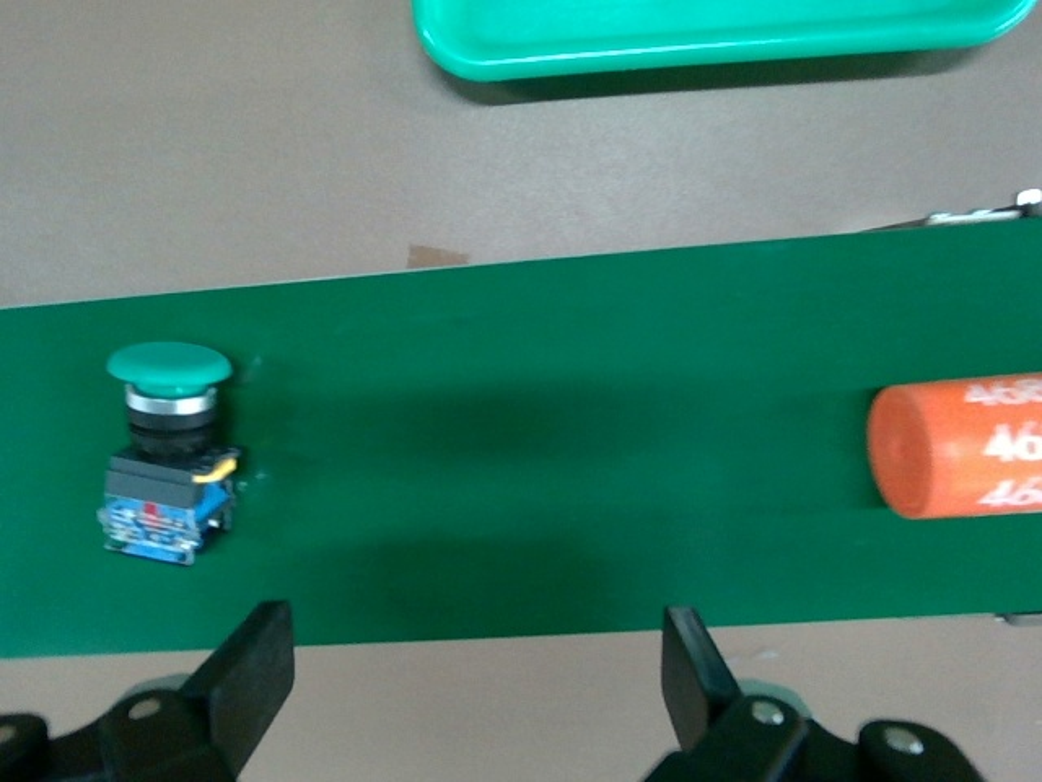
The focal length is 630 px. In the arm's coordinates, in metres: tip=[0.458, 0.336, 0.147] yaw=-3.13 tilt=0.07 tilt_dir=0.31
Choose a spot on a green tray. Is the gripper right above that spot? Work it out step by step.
Green tray: at (479, 39)
Where the gripper would land: (510, 517)
Error right in the image ~ -0.015 m
Error up in the image ~ 0.199 m
Image right, in the arm's axes = (cos(yaw), sin(yaw)) = (cos(-3.13), sin(-3.13)) = (-1.000, -0.012)
Image up, in the arm's axes = (-sin(yaw), cos(yaw)) = (0.012, -1.000)
Move = error right * image right + error up * image up = -0.015 * (-1.000, -0.012) + 0.199 * (0.012, -1.000) = (0.017, -0.199) m
Goal = tip + move = (0.458, 0.336) + (0.017, -0.199) = (0.475, 0.137) m
Length of the move = sqrt(0.017**2 + (-0.199)**2) = 0.200 m
Lined up (within 0.02 m)? 0.200 >= 0.02, so no
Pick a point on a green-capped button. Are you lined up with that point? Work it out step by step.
Green-capped button: at (165, 370)
Where the gripper would land: (510, 517)
Error right in the image ~ -0.122 m
Error up in the image ~ 0.061 m
Image right, in the arm's axes = (cos(yaw), sin(yaw)) = (cos(-3.13), sin(-3.13)) = (-1.000, -0.012)
Image up, in the arm's axes = (-sin(yaw), cos(yaw)) = (0.012, -1.000)
Move = error right * image right + error up * image up = -0.122 * (-1.000, -0.012) + 0.061 * (0.012, -1.000) = (0.123, -0.060) m
Goal = tip + move = (0.458, 0.336) + (0.123, -0.060) = (0.581, 0.276) m
Length of the move = sqrt(0.123**2 + (-0.060)**2) = 0.137 m
Lined up (within 0.02 m)? 0.137 >= 0.02, so no
